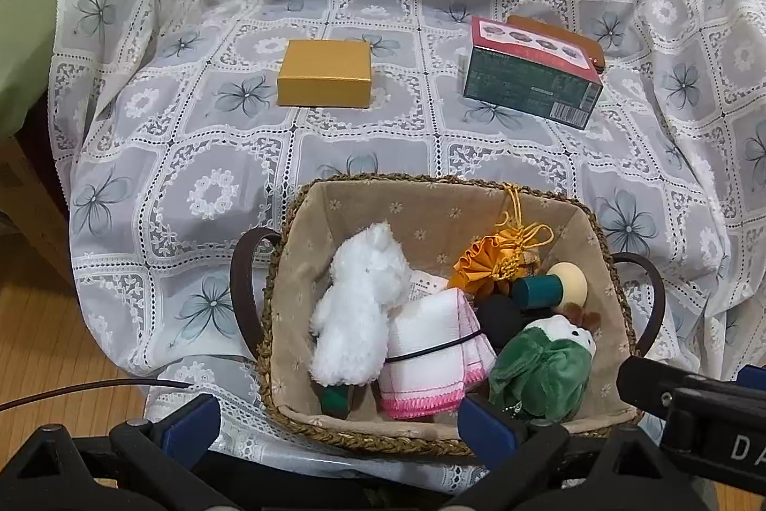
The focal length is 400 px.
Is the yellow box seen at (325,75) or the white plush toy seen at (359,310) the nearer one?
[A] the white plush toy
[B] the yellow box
A
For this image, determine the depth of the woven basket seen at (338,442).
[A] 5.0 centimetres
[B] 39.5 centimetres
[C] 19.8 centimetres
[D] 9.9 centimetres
C
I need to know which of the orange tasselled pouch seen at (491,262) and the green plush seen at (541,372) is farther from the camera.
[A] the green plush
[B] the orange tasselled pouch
B
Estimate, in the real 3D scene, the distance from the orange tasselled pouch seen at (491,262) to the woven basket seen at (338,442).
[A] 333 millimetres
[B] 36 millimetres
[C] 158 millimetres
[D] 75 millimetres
C
